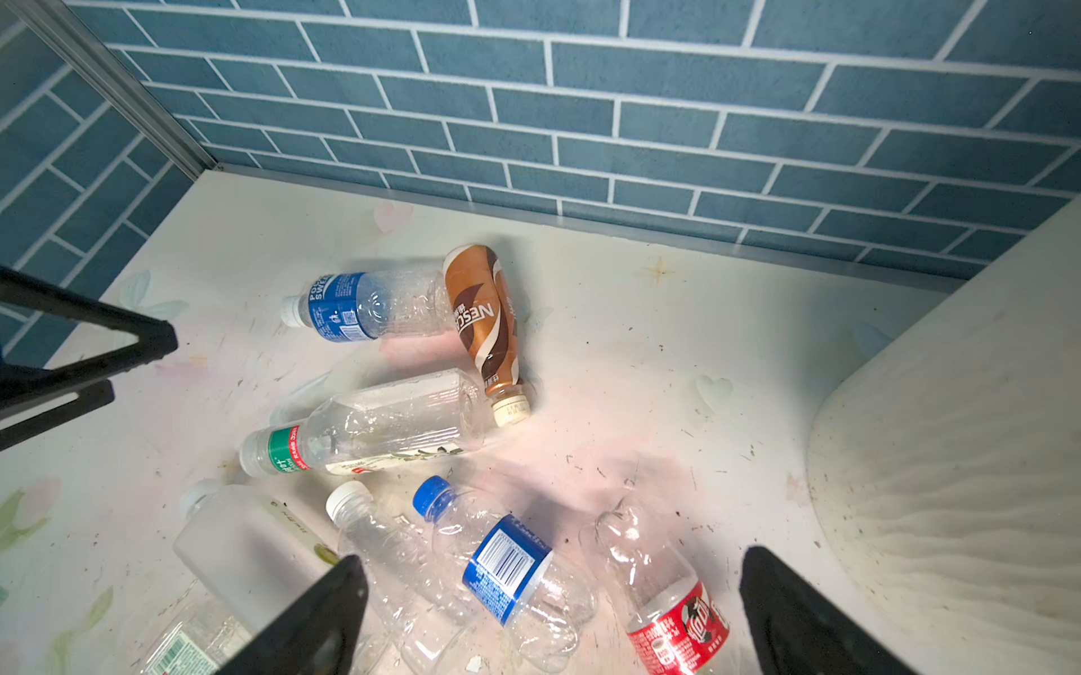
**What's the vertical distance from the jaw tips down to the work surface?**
About 24.5 cm

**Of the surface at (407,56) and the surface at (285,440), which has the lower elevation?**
The surface at (285,440)

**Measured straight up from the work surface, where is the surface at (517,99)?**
About 11.8 cm

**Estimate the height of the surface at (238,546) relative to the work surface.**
About 5.4 cm

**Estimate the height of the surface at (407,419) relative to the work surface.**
About 6.5 cm

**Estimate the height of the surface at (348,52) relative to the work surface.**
About 14.6 cm

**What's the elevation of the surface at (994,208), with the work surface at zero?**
About 6.8 cm

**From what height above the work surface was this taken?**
About 35.1 cm

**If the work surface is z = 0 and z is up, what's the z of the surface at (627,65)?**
About 15.4 cm

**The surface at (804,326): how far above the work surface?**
About 0.0 cm

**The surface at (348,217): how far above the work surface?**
About 0.0 cm

